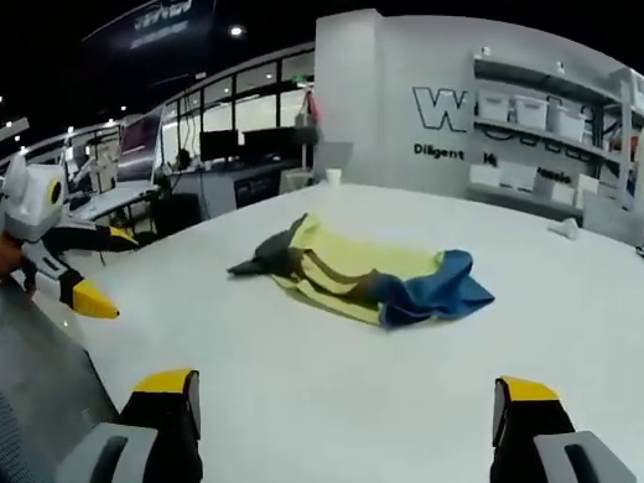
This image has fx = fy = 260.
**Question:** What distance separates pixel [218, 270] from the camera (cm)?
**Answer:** around 44.5 cm

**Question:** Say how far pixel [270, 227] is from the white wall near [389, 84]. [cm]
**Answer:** around 253.8 cm

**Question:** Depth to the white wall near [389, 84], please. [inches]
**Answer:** around 94.2 in

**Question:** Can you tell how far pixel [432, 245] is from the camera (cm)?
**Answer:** around 53.0 cm

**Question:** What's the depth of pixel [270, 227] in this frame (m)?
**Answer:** around 0.659 m

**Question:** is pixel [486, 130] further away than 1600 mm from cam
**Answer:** yes

